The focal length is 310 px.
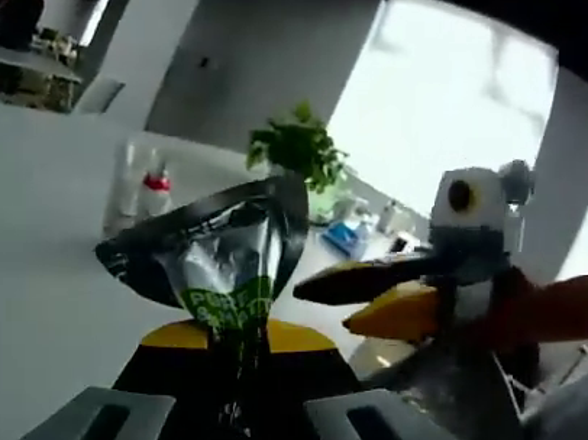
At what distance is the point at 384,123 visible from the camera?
2.450 metres

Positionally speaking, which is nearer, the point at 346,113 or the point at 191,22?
the point at 346,113

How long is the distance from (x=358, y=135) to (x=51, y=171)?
7.922 ft

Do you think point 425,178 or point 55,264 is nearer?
point 55,264

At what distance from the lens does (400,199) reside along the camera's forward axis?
2.415m

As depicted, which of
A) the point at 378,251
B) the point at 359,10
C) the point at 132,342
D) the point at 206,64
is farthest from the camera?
the point at 206,64

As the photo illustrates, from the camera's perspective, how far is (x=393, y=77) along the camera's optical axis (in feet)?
7.811

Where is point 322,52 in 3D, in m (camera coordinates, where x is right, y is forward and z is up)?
(0.316, 2.577, 1.543)

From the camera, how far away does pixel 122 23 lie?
2.007 meters

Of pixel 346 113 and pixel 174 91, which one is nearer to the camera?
pixel 346 113

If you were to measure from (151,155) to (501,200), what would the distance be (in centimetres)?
41.9

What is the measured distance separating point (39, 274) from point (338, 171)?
1137 millimetres

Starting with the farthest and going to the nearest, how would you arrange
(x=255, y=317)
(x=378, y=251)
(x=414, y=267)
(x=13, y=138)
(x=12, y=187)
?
(x=378, y=251) → (x=13, y=138) → (x=12, y=187) → (x=414, y=267) → (x=255, y=317)

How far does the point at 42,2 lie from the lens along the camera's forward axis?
226.6 cm

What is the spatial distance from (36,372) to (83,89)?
2.852 metres

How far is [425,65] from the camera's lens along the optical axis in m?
2.237

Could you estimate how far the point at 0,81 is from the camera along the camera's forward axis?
2.168m

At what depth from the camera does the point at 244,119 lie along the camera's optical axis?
2944 millimetres

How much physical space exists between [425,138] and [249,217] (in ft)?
8.266

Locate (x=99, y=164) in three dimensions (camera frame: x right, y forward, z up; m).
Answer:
(-0.485, 0.651, 0.132)

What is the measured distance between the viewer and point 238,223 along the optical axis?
120 millimetres

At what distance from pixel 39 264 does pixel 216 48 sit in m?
3.437

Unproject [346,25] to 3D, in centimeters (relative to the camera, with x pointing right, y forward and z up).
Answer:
(57.5, 245.9, 179.5)
